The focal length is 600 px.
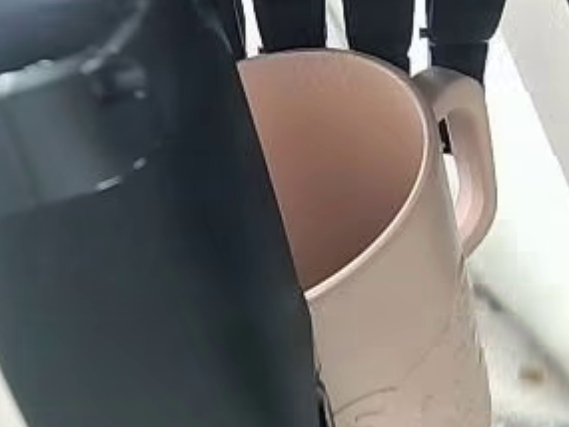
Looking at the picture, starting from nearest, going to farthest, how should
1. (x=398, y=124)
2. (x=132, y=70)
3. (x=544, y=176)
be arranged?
1. (x=132, y=70)
2. (x=398, y=124)
3. (x=544, y=176)

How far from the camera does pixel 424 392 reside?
141mm

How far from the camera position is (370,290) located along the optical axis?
0.365ft

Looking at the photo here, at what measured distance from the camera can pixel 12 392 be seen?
2.76 inches

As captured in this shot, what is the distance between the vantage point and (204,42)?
2.32 inches

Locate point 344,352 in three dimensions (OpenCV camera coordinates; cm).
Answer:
(1.1, 2.6, 11.7)

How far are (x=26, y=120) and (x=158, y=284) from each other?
0.021m

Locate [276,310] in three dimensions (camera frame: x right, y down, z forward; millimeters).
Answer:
(-1, 12, 75)

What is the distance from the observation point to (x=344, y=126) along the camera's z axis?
0.146 metres

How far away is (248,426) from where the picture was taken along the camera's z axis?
0.076m

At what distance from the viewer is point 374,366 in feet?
0.407

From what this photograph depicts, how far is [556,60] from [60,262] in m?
0.315

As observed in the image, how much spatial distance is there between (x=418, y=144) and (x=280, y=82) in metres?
0.037

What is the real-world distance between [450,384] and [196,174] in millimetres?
106

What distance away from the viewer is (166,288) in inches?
2.56

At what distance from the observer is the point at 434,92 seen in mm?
129

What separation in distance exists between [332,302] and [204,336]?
4.4 centimetres

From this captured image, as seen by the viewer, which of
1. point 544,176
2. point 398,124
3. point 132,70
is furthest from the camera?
point 544,176

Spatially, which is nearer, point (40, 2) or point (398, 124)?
point (40, 2)

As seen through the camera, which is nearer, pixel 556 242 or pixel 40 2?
pixel 40 2

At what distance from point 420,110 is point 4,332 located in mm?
88

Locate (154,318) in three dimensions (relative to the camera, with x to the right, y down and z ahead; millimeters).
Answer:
(-14, 11, 66)

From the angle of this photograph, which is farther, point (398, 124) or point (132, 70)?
point (398, 124)
